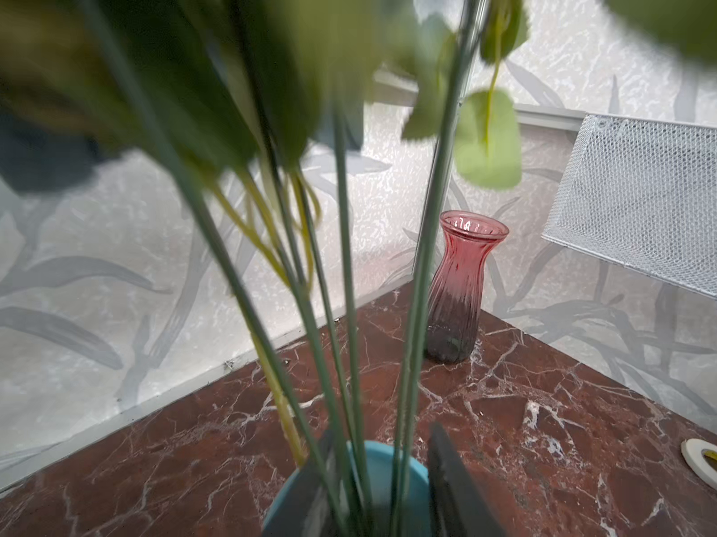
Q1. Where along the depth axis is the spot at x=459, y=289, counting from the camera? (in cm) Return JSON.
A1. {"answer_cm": 44.5}

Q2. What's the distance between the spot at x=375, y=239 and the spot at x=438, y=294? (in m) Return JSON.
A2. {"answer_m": 0.213}

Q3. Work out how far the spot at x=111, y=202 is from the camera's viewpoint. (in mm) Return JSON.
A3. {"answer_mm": 320}

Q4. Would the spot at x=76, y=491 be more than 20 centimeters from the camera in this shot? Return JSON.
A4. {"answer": true}

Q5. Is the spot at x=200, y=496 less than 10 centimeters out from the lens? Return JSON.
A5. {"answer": false}

